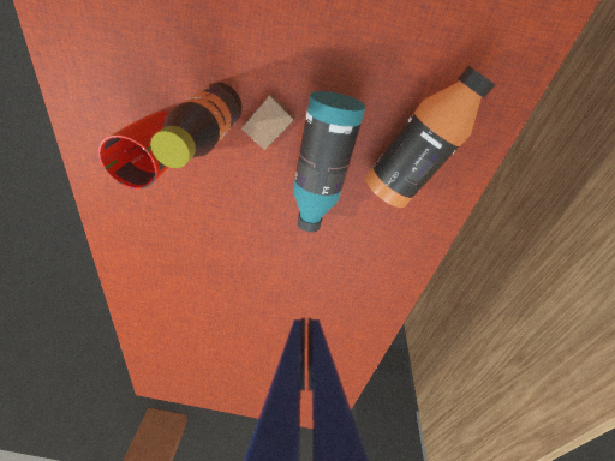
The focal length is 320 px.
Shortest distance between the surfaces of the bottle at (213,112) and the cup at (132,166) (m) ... 0.029 meters
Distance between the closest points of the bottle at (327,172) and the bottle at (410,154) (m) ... 0.022 meters
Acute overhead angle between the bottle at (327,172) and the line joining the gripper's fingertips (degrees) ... 80°
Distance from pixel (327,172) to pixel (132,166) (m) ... 0.211 meters
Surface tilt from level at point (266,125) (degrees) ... 0°
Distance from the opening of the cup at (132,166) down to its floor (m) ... 0.083 meters
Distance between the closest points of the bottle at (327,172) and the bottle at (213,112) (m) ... 0.072 meters
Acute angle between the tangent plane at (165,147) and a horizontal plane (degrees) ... 0°
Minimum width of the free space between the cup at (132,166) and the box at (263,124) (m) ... 0.068 meters
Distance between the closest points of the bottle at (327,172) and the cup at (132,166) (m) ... 0.132 meters
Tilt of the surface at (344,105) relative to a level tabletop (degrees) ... 89°
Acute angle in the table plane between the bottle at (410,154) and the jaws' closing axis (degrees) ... 61°
